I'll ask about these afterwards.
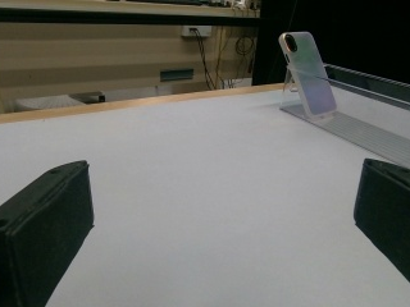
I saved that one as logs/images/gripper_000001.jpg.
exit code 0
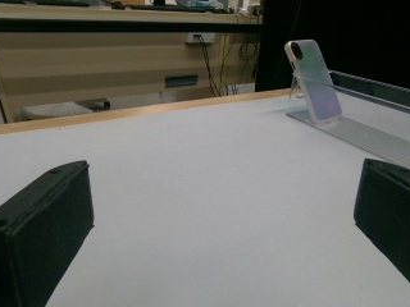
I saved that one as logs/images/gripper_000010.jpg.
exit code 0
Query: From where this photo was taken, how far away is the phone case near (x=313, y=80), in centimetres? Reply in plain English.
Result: That's 45.7 cm.
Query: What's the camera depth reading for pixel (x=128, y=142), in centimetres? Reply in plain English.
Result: Its depth is about 36.5 cm.
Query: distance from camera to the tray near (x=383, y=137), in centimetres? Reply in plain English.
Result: 42.7 cm from the camera.
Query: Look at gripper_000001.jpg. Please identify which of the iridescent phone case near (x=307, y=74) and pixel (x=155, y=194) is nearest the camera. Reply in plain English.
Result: Pixel (x=155, y=194), I think.
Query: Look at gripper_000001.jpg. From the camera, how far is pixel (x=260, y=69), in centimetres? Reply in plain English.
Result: Close to 160.6 cm.
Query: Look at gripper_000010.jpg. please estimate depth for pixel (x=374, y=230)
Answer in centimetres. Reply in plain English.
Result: Estimated at 8.9 cm.
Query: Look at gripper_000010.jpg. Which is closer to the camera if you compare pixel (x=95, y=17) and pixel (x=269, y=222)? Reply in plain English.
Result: Pixel (x=269, y=222) is in front.
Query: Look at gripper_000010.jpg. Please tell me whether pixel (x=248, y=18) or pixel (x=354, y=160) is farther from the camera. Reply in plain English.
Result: Looks like pixel (x=248, y=18).
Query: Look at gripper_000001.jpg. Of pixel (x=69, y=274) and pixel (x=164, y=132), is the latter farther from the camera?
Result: Yep
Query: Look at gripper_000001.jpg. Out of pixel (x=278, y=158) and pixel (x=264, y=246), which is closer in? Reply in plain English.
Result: Pixel (x=264, y=246) is nearer.
